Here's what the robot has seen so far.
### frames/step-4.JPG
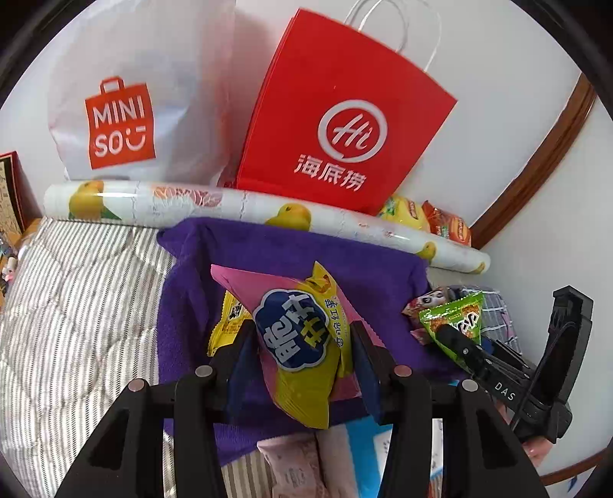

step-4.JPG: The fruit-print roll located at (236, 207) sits 9.4 inches from the camera.
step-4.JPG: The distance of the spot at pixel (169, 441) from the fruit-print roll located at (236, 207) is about 9.2 inches.
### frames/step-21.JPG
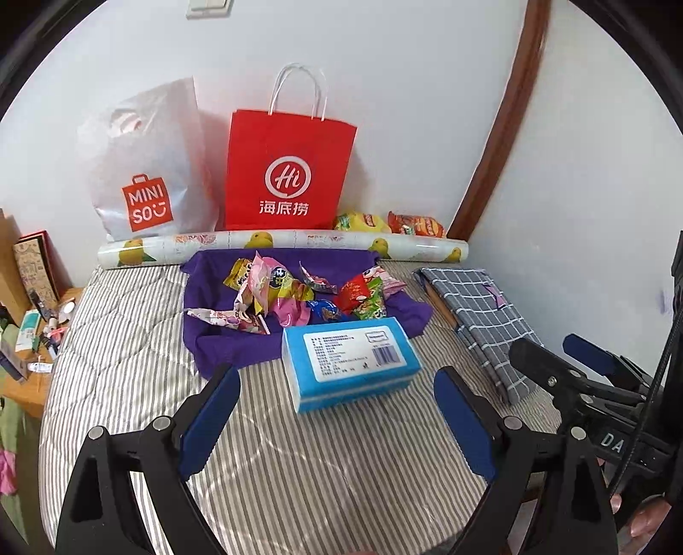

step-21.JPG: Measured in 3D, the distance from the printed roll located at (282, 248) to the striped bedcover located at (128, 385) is 13.7 inches.
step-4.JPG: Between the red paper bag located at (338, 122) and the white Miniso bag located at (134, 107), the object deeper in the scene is the red paper bag.
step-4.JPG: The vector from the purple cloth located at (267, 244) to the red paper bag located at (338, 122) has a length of 6.5 inches.
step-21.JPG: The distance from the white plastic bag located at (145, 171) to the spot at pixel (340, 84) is 16.3 inches.
